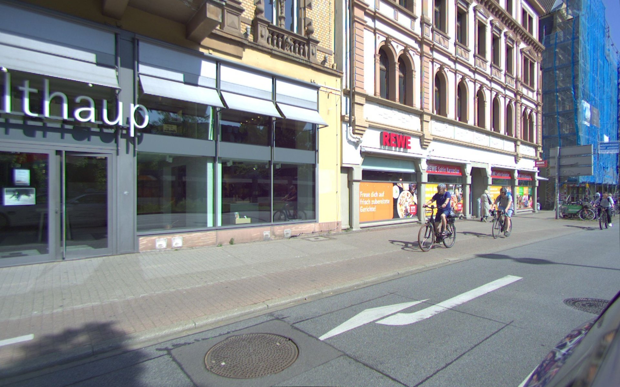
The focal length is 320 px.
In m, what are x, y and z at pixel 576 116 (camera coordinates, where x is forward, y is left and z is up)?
(27.64, -23.37, 6.08)

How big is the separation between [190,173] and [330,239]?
180 inches

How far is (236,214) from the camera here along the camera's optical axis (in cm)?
908

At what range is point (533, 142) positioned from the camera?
24.4 m

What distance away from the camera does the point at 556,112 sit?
28.9m

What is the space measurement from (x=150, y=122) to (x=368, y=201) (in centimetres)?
822

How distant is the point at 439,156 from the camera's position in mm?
15495

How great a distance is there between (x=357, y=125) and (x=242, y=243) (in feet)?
19.8

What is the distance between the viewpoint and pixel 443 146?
1610cm

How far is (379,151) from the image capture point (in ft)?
41.9

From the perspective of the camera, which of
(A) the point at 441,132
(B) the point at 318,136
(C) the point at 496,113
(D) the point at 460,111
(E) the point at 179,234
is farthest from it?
(C) the point at 496,113

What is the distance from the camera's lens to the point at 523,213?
2339 cm

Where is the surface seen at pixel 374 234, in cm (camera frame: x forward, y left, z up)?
(1090, -232, -146)

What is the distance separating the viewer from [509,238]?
1087 cm

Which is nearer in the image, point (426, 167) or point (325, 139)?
point (325, 139)

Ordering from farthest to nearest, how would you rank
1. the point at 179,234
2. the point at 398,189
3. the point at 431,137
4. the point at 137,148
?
the point at 431,137 → the point at 398,189 → the point at 179,234 → the point at 137,148

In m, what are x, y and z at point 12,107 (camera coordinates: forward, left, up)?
(6.20, 5.69, 1.54)

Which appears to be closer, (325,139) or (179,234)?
(179,234)

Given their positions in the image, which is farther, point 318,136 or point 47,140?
point 318,136

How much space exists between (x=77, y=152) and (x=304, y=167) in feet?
21.7

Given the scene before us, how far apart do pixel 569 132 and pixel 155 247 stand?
34.3 meters

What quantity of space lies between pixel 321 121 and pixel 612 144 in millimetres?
36270

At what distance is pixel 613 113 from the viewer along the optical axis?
116 ft
